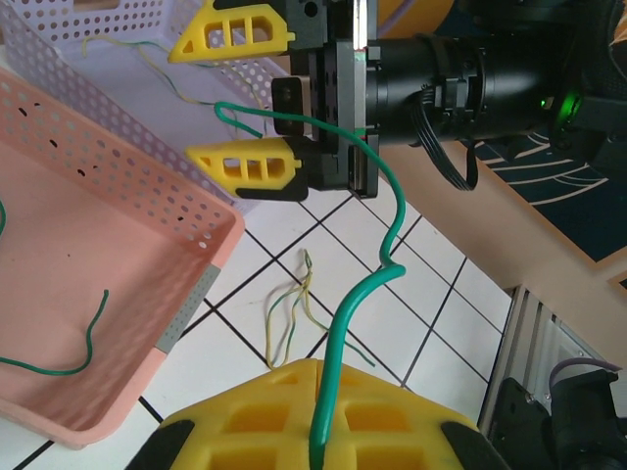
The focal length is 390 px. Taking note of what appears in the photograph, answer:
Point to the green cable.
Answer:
(390, 235)

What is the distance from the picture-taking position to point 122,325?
0.33 m

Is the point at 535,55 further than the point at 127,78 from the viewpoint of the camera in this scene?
No

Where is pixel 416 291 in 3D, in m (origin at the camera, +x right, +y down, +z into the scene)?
(0.144, 0.074, 0.531)

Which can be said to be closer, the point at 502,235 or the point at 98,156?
the point at 98,156

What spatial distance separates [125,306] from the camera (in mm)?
336

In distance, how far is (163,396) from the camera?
311 mm

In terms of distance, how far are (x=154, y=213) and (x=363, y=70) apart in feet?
0.89

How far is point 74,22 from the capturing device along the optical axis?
0.46m

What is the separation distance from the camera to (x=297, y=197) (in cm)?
20.1

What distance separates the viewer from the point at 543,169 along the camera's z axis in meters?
0.58

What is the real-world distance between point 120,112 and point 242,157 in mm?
241

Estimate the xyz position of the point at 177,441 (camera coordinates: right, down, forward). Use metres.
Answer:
(-0.021, 0.032, 0.059)

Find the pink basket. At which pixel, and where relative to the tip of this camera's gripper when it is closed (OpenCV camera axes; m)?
[147,196], offset (-0.156, -0.073, 0.271)

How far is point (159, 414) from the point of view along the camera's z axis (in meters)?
0.30

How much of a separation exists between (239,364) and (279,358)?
4.1cm

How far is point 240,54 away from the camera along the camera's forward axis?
17.5 cm

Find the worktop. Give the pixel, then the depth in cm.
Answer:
(421,313), 51.0 cm

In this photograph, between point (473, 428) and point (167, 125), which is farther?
point (167, 125)

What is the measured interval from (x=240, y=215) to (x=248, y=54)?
19.1 cm
